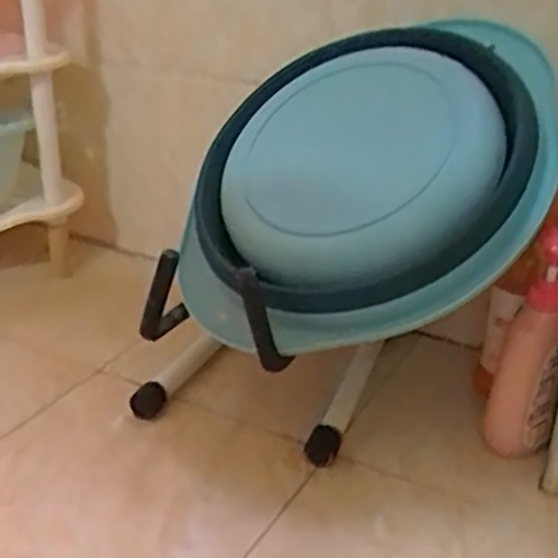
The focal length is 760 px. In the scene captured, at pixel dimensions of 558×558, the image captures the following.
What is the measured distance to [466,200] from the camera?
2.288 feet

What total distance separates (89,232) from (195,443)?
0.504m

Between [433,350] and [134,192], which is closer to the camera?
[433,350]

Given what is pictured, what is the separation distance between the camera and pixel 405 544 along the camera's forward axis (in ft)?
2.112

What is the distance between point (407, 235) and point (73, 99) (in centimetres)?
60.5

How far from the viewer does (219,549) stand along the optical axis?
64.5cm

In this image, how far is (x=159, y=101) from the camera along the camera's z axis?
105.3 centimetres

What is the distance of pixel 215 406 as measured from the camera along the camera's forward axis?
82.6 cm

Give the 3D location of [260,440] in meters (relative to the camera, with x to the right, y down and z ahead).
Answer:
(-0.019, 0.166, 0.782)

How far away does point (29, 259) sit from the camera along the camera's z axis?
3.565 ft

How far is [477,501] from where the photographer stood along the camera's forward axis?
681 millimetres

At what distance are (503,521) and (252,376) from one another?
328 mm

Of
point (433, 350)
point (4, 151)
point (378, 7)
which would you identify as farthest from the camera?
point (4, 151)

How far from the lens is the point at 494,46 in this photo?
2.503ft

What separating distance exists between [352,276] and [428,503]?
0.217 meters

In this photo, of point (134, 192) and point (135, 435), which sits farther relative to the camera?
point (134, 192)

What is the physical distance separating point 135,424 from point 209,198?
0.246 meters

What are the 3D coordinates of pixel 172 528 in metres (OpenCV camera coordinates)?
(-0.093, 0.218, 0.662)

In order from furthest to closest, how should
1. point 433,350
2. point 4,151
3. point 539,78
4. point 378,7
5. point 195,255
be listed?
point 4,151, point 433,350, point 378,7, point 195,255, point 539,78

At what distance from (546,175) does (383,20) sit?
1.020ft

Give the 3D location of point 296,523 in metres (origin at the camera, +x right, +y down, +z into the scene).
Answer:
(0.016, 0.217, 0.671)

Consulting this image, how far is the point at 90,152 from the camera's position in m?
1.134
